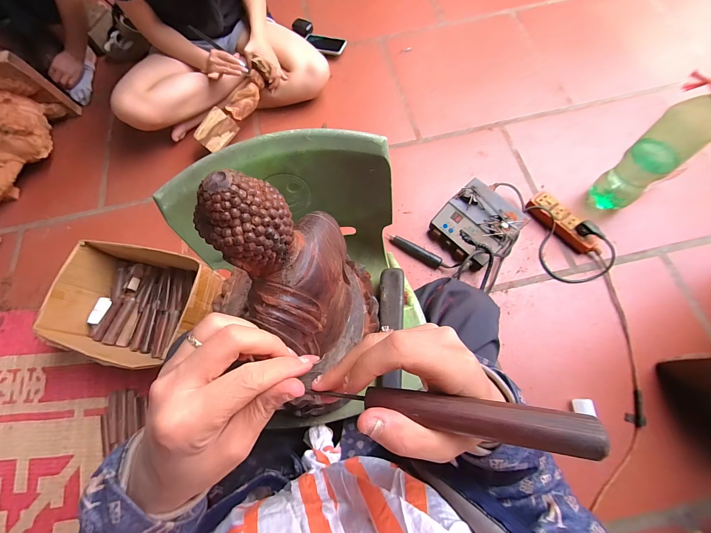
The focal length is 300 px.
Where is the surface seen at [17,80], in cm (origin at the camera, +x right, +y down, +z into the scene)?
(-97.8, -53.8, 87.8)

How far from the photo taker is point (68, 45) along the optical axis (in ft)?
3.23

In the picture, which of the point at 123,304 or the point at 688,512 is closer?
the point at 688,512

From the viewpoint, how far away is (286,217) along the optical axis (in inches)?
7.62

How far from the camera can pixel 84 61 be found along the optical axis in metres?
1.05

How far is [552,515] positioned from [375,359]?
235mm

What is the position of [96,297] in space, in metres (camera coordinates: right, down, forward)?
(-0.648, 0.078, 0.757)

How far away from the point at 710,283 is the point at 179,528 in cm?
119.6

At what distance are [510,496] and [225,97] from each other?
1138mm

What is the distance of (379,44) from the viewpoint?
3.478 feet

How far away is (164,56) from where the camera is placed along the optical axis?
89.5 centimetres

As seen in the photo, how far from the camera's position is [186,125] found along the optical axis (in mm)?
940

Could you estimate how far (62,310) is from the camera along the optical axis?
0.68m

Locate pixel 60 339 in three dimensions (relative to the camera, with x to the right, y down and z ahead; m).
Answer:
(-0.636, 0.157, 0.653)

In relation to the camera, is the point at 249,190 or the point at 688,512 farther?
the point at 688,512

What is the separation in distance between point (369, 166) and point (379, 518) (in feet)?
1.15

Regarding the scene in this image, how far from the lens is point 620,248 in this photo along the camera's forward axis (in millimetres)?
824

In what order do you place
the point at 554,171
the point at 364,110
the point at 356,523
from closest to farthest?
the point at 356,523, the point at 554,171, the point at 364,110

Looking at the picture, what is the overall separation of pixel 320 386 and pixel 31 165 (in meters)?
1.32

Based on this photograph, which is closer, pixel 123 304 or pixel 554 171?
pixel 123 304

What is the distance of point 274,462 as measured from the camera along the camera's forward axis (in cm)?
43.8

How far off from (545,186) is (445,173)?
11.39 inches

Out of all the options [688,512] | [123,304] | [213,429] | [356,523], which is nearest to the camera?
[213,429]
